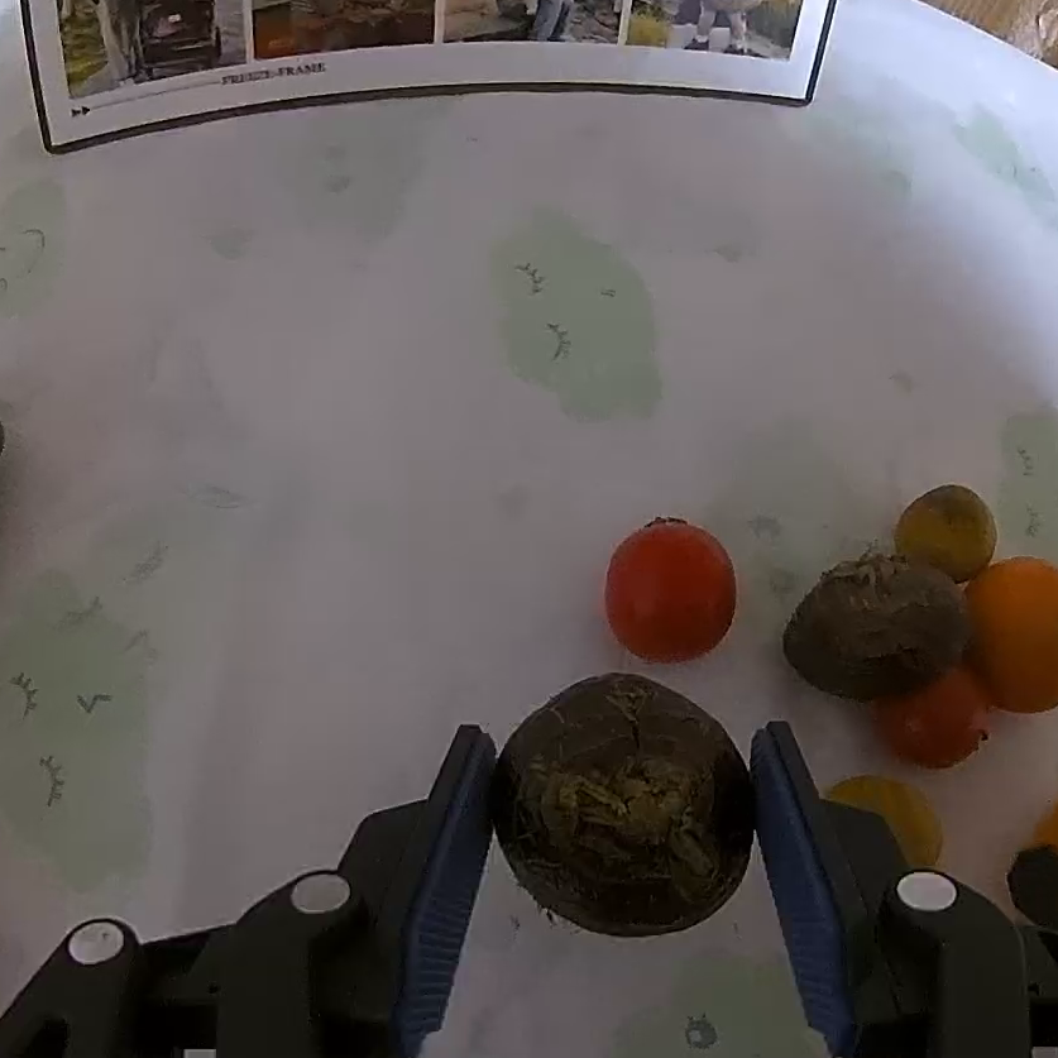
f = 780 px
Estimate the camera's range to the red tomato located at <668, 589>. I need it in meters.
About 0.157 m from the camera.
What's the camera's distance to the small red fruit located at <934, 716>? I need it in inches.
6.3 in from the camera.
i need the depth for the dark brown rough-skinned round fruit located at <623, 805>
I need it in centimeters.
About 10.4 cm from the camera.
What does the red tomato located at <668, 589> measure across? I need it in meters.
About 0.028 m across.
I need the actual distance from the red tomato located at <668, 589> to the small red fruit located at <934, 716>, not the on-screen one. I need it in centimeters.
Close to 6.7 cm.
